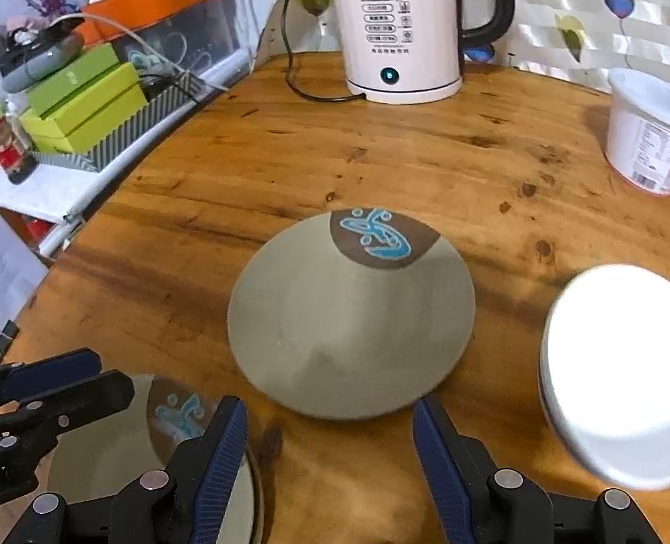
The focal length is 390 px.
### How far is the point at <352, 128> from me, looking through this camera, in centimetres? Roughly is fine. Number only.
38

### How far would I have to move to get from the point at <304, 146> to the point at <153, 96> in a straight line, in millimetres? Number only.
334

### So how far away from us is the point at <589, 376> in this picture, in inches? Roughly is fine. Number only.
5

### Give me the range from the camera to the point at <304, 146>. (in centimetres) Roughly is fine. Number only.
37

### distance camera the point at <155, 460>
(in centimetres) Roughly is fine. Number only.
19

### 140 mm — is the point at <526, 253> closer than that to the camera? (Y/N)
N

